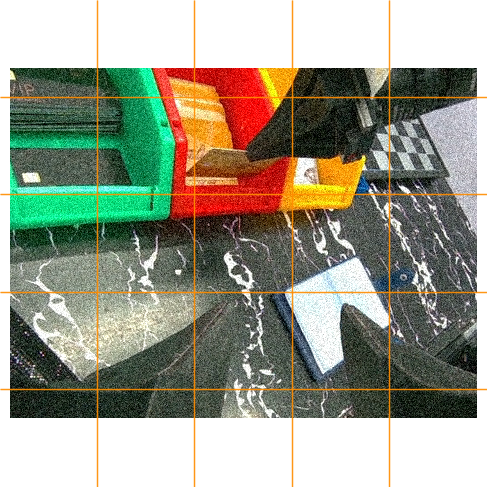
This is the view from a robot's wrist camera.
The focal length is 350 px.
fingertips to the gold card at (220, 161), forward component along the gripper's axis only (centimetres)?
19.7 centimetres
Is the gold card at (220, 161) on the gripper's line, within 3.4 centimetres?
no
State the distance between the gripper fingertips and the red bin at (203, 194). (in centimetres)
20.1 centimetres
